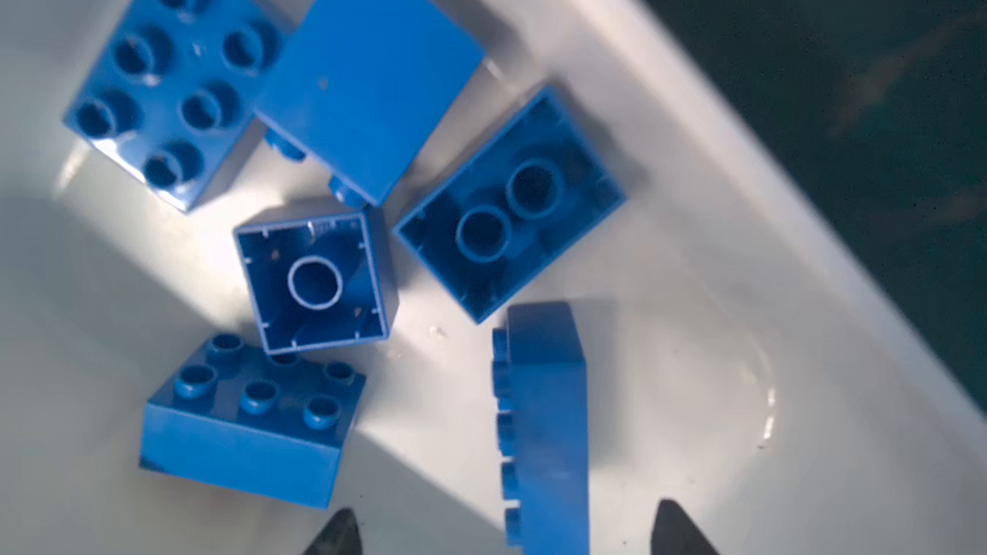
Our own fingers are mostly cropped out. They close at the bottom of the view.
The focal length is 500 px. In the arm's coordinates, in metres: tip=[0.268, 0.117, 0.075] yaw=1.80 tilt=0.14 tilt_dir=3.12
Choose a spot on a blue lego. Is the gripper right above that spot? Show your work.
Blue lego: at (250, 415)
Where the gripper would land: (483, 357)
Offset right in the picture ≈ -0.059 m
Offset up in the picture ≈ 0.002 m
Picture right, in the arm's axes = (cos(yaw), sin(yaw)) = (cos(1.80), sin(1.80)) = (-0.227, 0.974)
Picture up, in the arm's axes = (-sin(yaw), cos(yaw)) = (-0.974, -0.227)
Move = offset right × picture right + offset up × picture up = -0.059 × (-0.227, 0.974) + 0.002 × (-0.974, -0.227) = (0.011, -0.058) m
New position = tip + move = (0.268, 0.117) + (0.011, -0.058) = (0.279, 0.059) m
Distance to move = √(0.011² + (-0.058)²) = 0.059 m
Lined up (within 0.02 m)? 0.059 ≥ 0.02, so no
